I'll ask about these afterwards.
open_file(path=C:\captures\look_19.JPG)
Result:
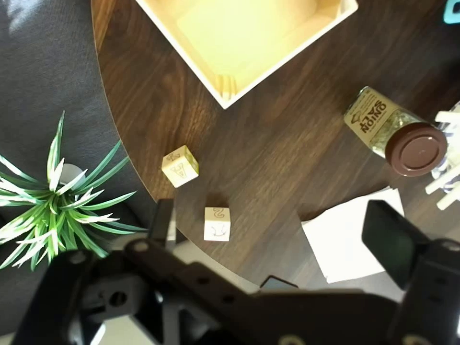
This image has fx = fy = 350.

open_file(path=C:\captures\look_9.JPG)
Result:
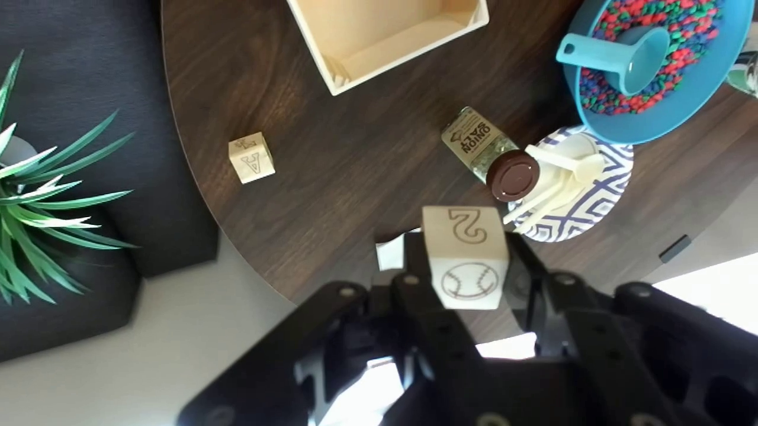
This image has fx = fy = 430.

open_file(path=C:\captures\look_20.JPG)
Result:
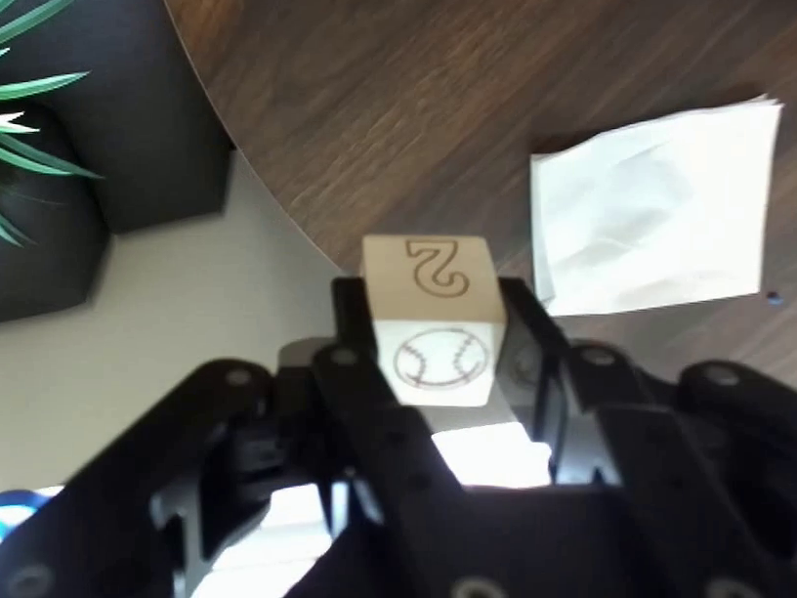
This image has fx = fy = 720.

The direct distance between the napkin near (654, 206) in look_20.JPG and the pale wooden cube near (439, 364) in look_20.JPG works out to 0.285m.
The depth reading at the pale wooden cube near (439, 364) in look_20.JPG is 0.155m.
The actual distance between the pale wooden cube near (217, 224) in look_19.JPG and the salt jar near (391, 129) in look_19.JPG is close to 0.208m.
